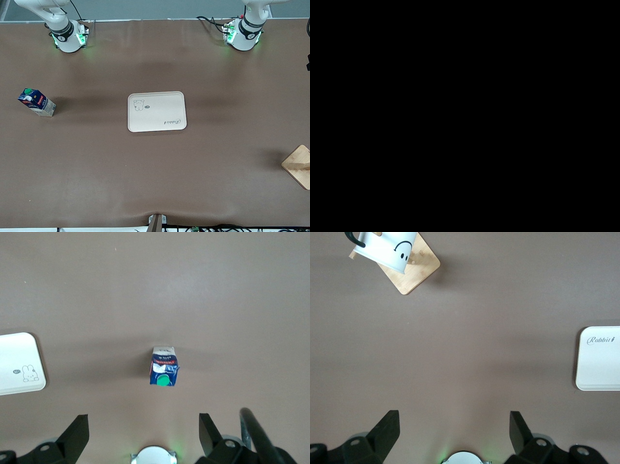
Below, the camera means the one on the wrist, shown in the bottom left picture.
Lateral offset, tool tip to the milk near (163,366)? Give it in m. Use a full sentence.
Measured left/right from the fingertips, the milk near (163,366) sits 0.034 meters to the right.
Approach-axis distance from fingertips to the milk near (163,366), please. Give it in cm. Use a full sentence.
Projected onto the approach axis, the distance from the fingertips to the milk near (163,366) comes to 32.5 centimeters.
